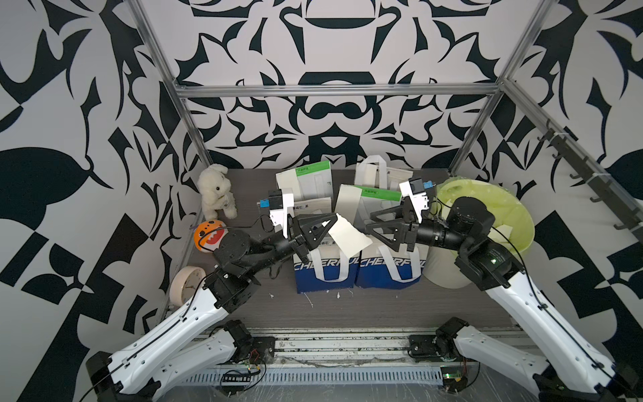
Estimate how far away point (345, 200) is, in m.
0.82
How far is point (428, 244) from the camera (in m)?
0.53
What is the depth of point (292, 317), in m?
0.82
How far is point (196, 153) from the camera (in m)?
1.16
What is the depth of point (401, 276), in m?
0.77
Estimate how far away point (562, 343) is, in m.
0.40
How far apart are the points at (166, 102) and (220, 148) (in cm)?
29.5
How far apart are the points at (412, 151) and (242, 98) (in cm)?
79.4
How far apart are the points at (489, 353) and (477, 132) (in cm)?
87.6
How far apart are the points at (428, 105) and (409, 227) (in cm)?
73.2
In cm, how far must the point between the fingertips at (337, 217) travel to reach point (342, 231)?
3.5
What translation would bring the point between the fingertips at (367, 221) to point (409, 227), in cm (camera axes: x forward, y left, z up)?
-5.8, -7.4, -0.7
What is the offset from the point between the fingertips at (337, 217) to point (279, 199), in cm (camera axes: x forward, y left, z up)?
-5.9, 10.8, 3.7
